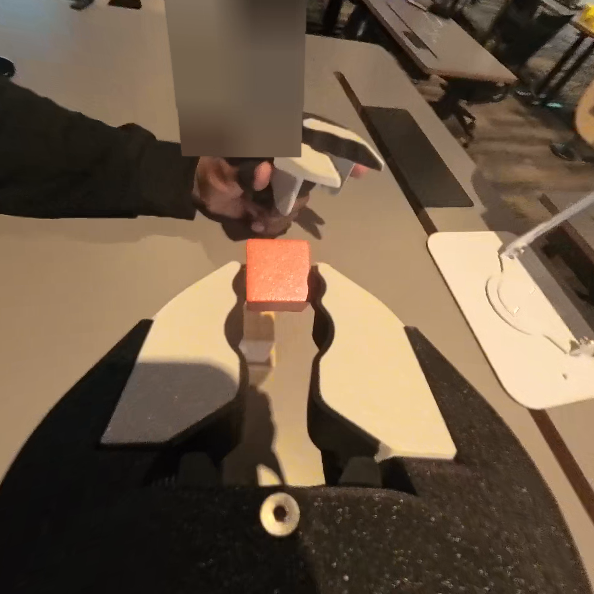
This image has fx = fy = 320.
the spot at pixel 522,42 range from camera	2392 millimetres.
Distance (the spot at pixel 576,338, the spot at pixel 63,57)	793 millimetres.
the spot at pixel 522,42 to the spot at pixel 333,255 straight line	3122 millimetres.
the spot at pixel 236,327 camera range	102 millimetres.
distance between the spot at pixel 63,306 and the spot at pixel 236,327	254 millimetres.
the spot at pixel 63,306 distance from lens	274 millimetres.
